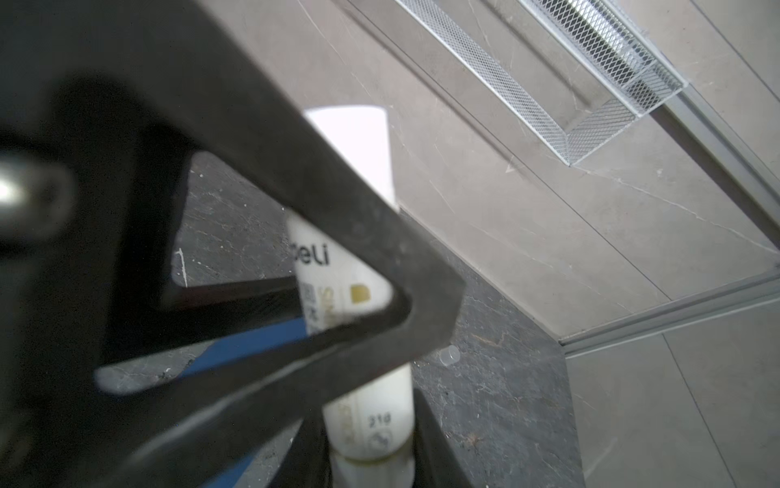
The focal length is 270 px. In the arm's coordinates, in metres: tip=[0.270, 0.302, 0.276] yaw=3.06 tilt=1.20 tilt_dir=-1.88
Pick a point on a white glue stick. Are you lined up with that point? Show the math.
White glue stick: pixel (369, 419)
Spot straight below the gripper: (237, 451)
Offset right in the image ≈ -0.018 m, ignoring height (the point only appears right of the landing spot because of the viewpoint)
Offset up in the image ≈ -0.010 m, ignoring height (the point only appears above the landing spot because of the viewpoint)
Image right, in the arm's axes = (cos(yaw), sin(yaw)) = (cos(3.06), sin(3.06)) = (-0.997, 0.082)
Image up, in the arm's axes = (-sin(yaw), cos(yaw)) = (-0.082, -0.997)
Move = offset right · image right + offset up · image up = -0.018 · (-0.997, 0.082) + (-0.010) · (-0.082, -0.997) = (0.019, 0.008) m
New position = tip + move = (0.270, 0.302) + (0.019, 0.008) = (0.289, 0.310) m
Length of the move = √(0.019² + 0.008²) = 0.021 m
Lined up (within 0.02 m)? 0.021 ≥ 0.02, so no
